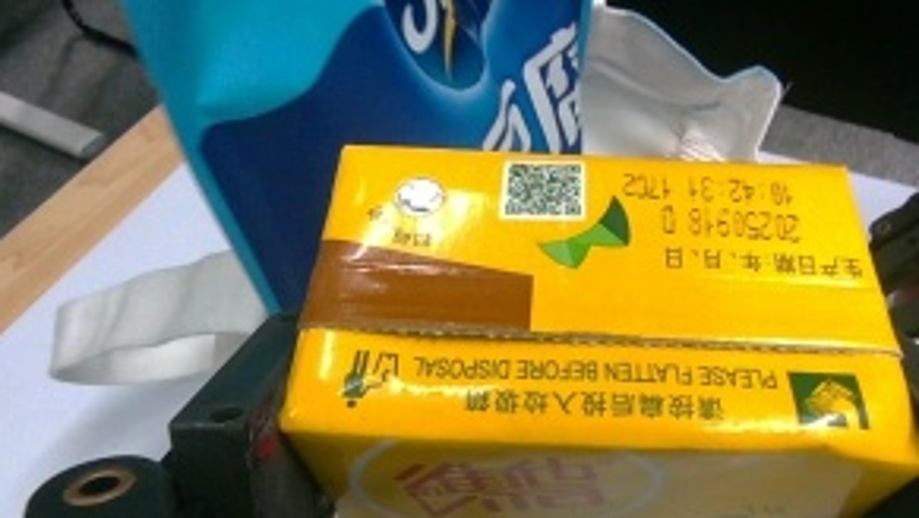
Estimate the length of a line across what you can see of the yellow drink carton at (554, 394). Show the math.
True span ≈ 6.7 cm
Edges: (290, 383), (911, 410)
Span in pixels = √((911 - 290)² + (410 - 383)²) = 622 px
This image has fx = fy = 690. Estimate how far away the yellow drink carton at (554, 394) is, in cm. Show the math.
Depth = focal length · true span / span in pixels = 690 · 6.7 / 622 = 7.4 cm
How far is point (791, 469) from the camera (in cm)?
7.4
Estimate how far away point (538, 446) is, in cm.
7.2
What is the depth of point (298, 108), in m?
0.123
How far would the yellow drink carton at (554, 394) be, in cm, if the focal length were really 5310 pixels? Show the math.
Depth = focal length · true span / span in pixels = 5310 · 6.7 / 622 = 57.2 cm
